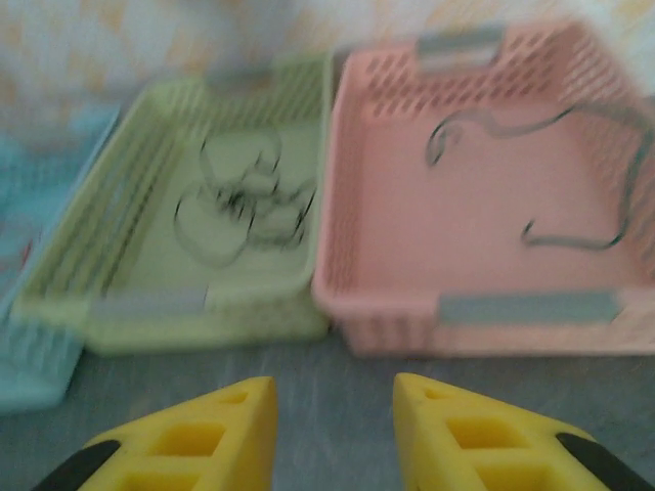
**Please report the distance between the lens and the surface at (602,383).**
233 mm.

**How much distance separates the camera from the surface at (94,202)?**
341 mm.

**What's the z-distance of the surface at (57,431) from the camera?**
287 mm.

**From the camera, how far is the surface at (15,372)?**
262 mm.

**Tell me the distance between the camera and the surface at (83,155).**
450 mm.

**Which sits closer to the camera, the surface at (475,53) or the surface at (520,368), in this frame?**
The surface at (520,368).

